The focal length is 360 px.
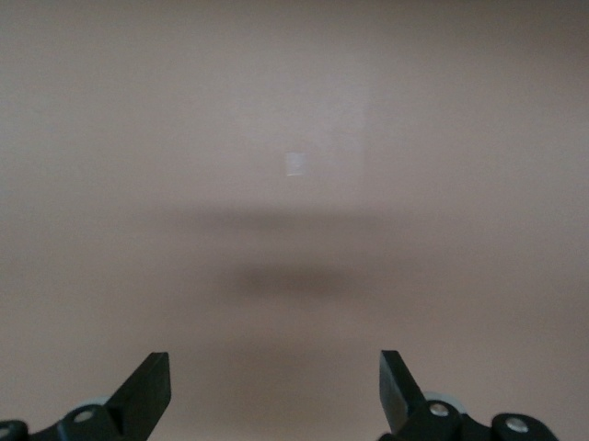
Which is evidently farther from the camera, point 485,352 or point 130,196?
point 485,352

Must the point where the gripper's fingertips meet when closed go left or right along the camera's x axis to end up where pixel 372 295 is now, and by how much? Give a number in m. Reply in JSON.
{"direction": "right", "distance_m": 0.118}

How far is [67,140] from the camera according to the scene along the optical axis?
477 millimetres

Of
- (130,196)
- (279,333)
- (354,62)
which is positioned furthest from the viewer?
(279,333)

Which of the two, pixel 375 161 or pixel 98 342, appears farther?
pixel 98 342

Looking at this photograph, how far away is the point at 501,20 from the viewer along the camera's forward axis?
1.474 feet

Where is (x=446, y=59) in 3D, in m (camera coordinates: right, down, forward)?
(0.193, -0.214, 0.457)

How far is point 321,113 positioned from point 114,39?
0.929 feet

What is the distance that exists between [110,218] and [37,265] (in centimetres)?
13.1

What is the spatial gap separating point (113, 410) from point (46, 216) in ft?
1.59

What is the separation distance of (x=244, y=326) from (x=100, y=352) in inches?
8.68

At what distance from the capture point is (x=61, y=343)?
0.53m

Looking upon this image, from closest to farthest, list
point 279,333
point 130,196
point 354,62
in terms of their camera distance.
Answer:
1. point 354,62
2. point 130,196
3. point 279,333

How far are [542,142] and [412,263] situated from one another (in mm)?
235

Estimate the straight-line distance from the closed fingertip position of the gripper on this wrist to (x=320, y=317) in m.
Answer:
0.36

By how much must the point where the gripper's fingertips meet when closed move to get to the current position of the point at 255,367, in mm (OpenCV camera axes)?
(-52, 153, 368)

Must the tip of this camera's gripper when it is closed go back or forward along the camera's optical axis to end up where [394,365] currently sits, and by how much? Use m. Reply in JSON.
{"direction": "back", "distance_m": 0.032}

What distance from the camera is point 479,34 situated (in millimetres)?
452

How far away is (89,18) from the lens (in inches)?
17.74

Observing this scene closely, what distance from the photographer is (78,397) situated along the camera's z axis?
541 millimetres

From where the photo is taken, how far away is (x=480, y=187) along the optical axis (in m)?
0.48

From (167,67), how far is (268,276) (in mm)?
310

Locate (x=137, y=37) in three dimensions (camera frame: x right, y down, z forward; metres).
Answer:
(-0.205, -0.241, 0.454)

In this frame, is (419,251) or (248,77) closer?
(248,77)

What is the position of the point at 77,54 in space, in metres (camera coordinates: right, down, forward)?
(-0.285, -0.221, 0.458)

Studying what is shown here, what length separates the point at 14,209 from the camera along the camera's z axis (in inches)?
19.40

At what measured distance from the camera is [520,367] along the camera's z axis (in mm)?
529
